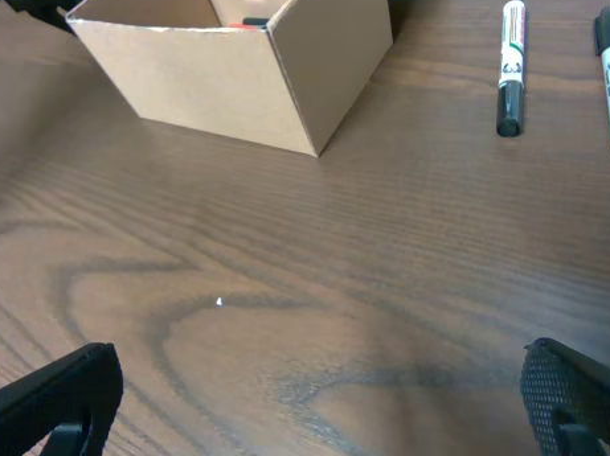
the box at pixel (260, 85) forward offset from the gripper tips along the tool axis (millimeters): 197
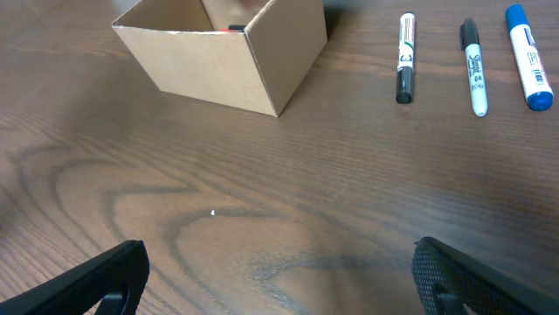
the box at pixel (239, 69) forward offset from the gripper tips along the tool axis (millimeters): 197
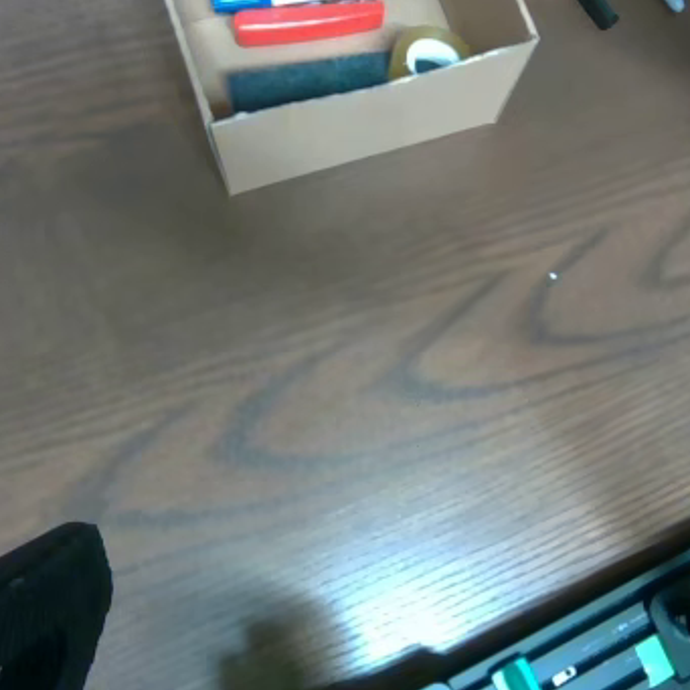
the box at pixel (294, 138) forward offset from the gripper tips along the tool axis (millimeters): 316
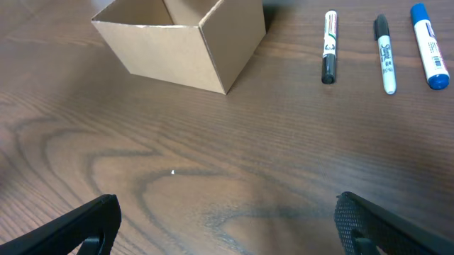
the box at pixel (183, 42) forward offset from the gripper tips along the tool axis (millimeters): 192
